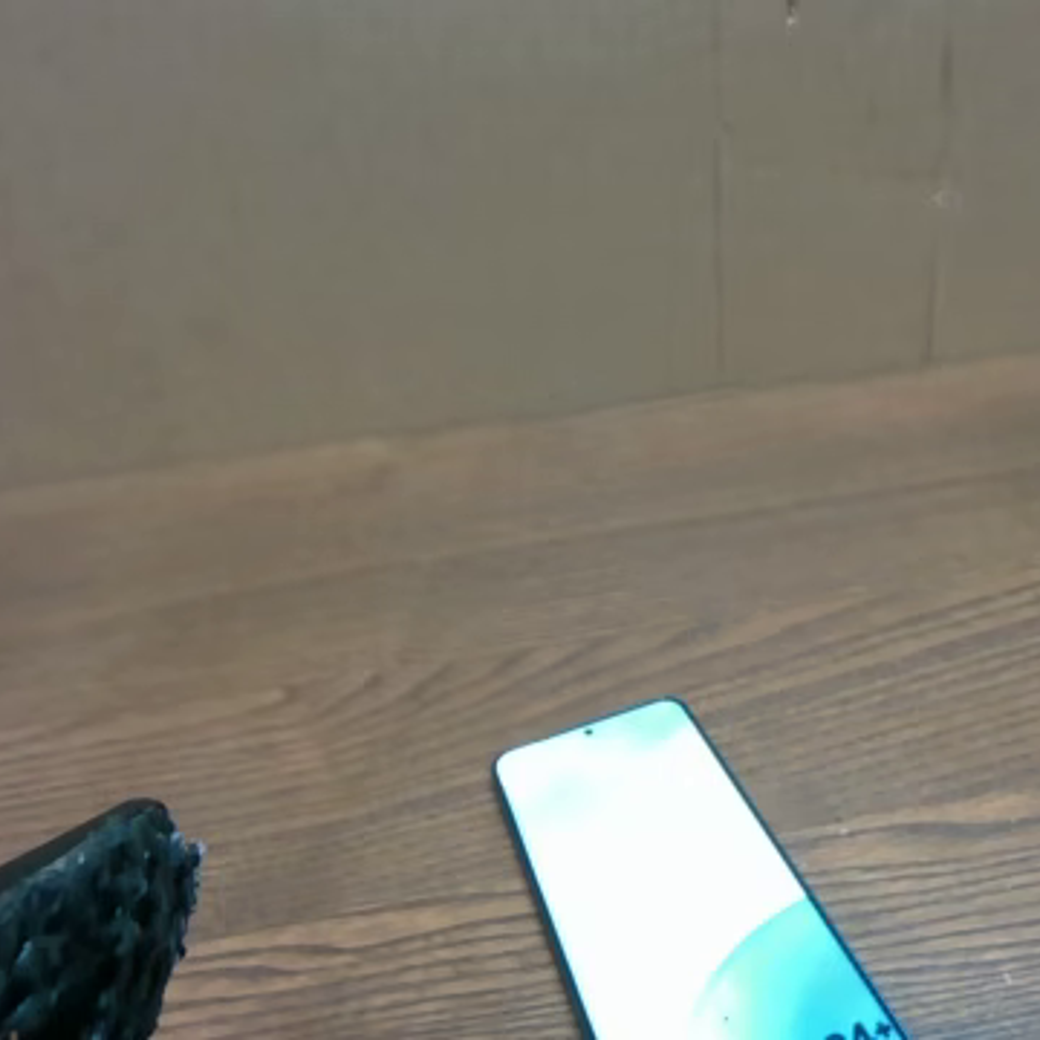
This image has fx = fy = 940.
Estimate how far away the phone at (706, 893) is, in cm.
28.0
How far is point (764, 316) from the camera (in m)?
0.623
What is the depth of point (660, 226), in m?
0.586
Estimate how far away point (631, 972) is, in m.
0.260
